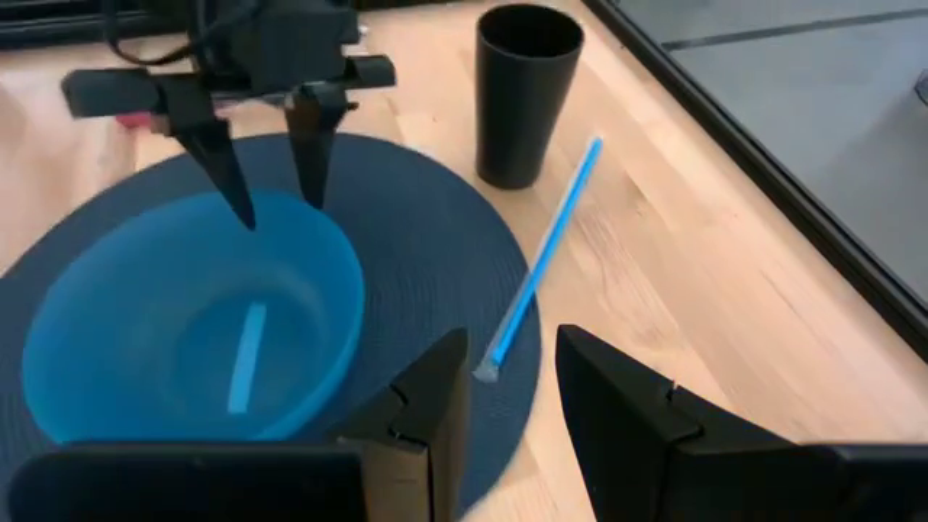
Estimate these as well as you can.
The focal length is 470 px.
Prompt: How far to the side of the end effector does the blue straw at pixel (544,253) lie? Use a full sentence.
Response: Laterally, the blue straw at pixel (544,253) lies away from the gripper tips by 5 cm to the right.

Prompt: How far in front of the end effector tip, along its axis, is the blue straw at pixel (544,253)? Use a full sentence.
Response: The blue straw at pixel (544,253) lies ahead of the gripper tips, along the gripper axis, by 25 cm.

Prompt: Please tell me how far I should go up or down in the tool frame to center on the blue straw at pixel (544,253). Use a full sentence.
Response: The gripper's vertical error to the blue straw at pixel (544,253), expressed in its own frame, is 7 cm down.

